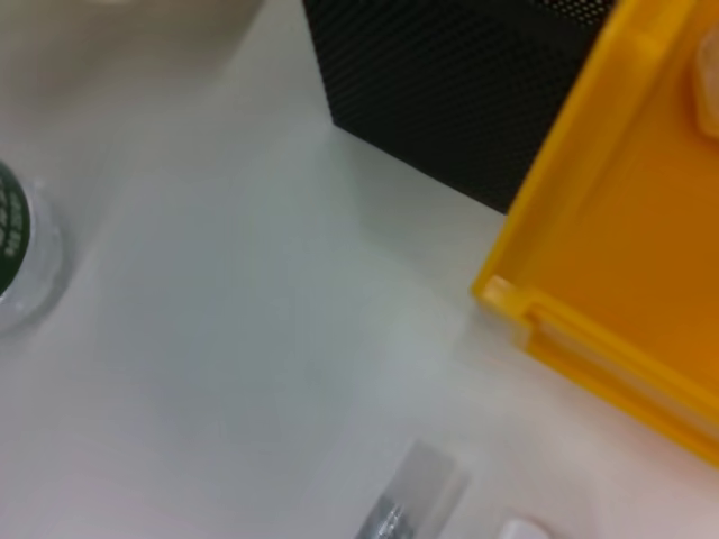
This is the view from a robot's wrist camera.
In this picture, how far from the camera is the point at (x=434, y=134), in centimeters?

19.8 cm

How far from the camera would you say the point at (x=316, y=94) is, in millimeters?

240 mm

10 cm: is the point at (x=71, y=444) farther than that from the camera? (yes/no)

yes

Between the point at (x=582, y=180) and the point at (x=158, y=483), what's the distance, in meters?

0.156 m

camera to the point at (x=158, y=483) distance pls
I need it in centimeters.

21.1 cm

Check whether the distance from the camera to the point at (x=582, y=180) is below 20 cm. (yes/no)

yes

